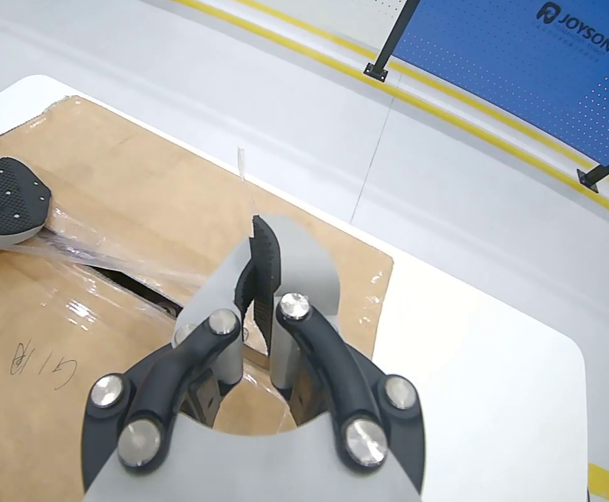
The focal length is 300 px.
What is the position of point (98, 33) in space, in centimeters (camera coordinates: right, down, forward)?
(-105.8, -111.0, 134.6)

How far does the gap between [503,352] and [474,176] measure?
1418 mm

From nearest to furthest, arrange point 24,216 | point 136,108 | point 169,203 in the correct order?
point 24,216, point 169,203, point 136,108

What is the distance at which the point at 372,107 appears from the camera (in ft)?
5.441

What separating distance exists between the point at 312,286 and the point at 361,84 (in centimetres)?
192.9

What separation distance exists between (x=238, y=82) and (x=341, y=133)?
58.1 centimetres

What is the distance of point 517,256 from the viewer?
1.453m

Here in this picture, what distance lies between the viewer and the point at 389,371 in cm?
38.5

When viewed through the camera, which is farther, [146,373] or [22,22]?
[22,22]

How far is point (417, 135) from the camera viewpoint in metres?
1.648

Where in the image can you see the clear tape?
(111, 259)

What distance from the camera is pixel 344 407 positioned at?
6.9 centimetres

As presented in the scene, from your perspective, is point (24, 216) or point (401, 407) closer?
point (401, 407)

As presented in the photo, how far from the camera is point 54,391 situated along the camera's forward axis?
15.1 centimetres

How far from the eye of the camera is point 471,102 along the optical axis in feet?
6.188

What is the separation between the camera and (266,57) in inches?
63.58

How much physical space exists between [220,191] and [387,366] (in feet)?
0.945

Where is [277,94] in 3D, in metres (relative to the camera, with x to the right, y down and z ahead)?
(-0.137, -0.773, 1.494)
